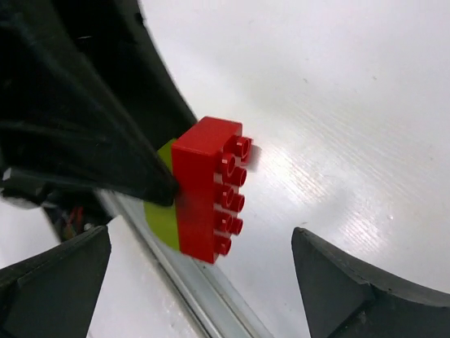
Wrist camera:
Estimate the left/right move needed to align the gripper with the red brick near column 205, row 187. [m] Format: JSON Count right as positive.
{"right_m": 0.003}
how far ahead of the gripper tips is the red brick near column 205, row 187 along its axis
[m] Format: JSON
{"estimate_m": 0.005}
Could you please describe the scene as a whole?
A black gripper, seen from close range, holds a red toy brick with round studs, with a yellow-green piece against its back. Behind it is a glossy white surface with a pale rail-like strip along its edge. Further dark gripper parts appear at the lower edges of the view, and the background at the left is blurred.
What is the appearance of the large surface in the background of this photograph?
A smooth, glossy white surface
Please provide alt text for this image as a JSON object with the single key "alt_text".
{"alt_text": "A black gripper holding a red studded toy brick and a yellow-green piece in front of a white surface."}
